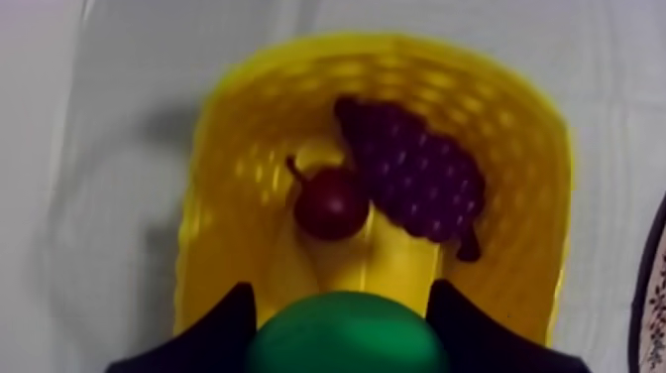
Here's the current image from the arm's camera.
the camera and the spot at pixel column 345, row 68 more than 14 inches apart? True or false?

False

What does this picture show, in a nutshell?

It shows a gripper with a smooth green object at a yellow basket that contains toy grapes and a small red fruit.

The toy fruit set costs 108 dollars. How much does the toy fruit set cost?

108 dollars

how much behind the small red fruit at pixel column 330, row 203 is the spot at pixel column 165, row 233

My estimate is 2.5 inches.

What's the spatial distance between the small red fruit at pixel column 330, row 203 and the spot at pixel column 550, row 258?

5.5 inches

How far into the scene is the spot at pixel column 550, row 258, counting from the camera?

Roughly 6.8 inches from the viewpoint.

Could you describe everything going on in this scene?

A yellow woven-look plastic basket sits on a pale surface, holding a toy bunch of purple grapes and a small dark red fruit with a stem. In the foreground, dark gripper fingers are on either side of a rounded green object. Part of a dark-rimmed item with a patterned surface shows at the right edge.

